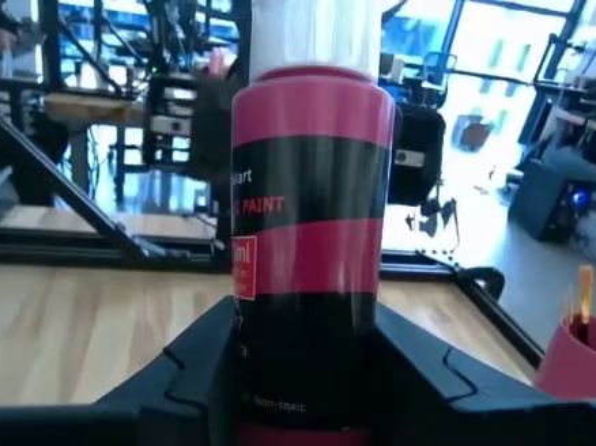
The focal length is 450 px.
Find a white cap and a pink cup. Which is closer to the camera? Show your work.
White cap: at (312, 33), depth ≈ 8.1 cm
Pink cup: at (581, 373), depth ≈ 39.2 cm
Depths: 8.1 < 39.2
Answer: white cap
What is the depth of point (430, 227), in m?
2.46
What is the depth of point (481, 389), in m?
0.06
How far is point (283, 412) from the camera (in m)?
0.08
